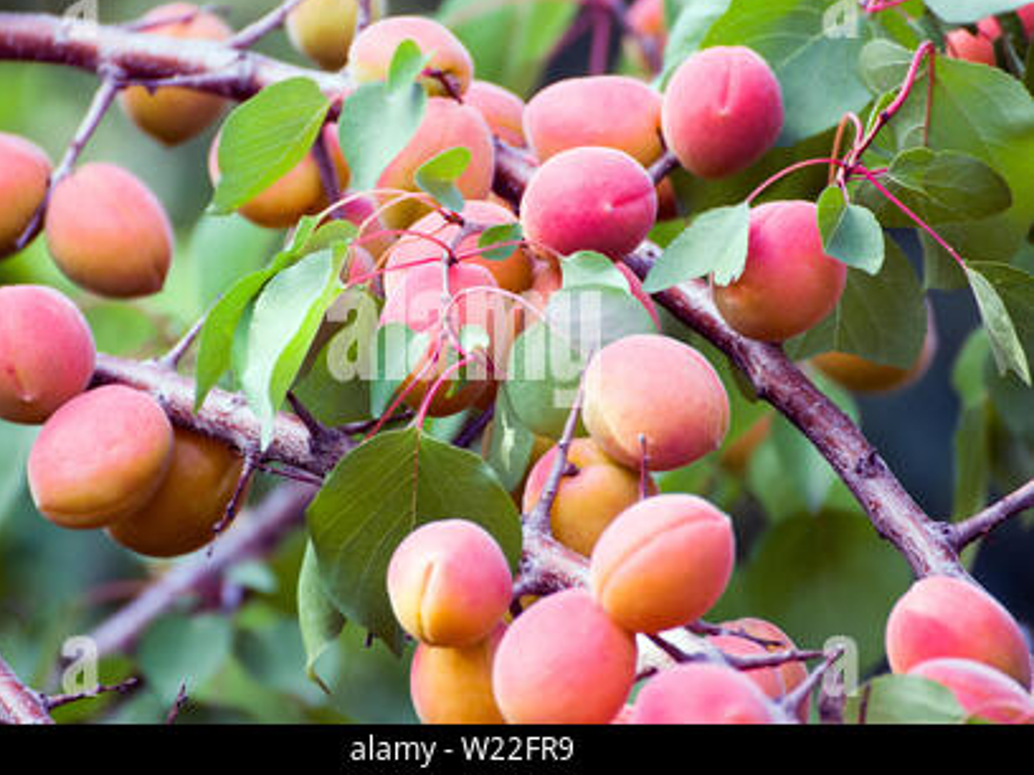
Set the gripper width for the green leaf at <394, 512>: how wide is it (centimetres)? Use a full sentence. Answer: Edge to edge, the green leaf at <394, 512> spans 6.1 centimetres.
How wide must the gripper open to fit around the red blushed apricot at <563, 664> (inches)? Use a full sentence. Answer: The red blushed apricot at <563, 664> is approximately 1.6 inches in width.
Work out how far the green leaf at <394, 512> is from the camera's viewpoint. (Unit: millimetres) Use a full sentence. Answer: Along the camera's viewing axis, the green leaf at <394, 512> is 723 millimetres out.
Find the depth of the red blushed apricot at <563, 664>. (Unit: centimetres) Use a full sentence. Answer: Seen from the camera, the red blushed apricot at <563, 664> lies at a depth of 61.1 centimetres.
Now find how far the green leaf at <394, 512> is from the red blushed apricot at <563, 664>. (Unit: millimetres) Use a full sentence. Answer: Taking depth into account, the red blushed apricot at <563, 664> and the green leaf at <394, 512> are 127 millimetres apart.
